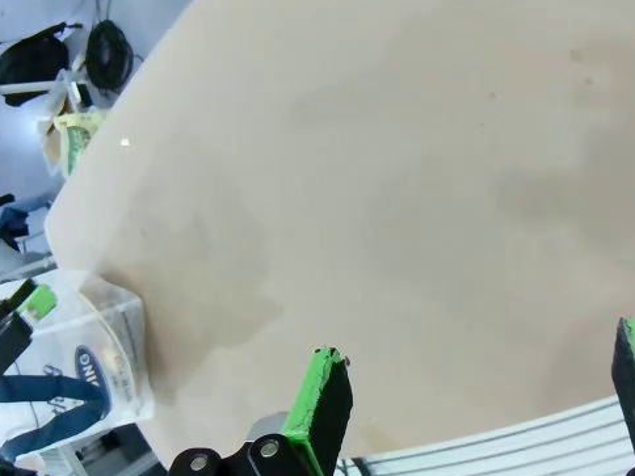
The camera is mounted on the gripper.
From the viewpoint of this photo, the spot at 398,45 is 0.406 m away.
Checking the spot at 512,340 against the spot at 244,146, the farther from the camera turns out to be the spot at 244,146.
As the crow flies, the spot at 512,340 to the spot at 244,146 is 0.332 m.
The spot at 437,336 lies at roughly 0.443 m from the camera.
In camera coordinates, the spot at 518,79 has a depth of 0.370 m.
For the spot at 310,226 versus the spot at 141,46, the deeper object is the spot at 141,46.
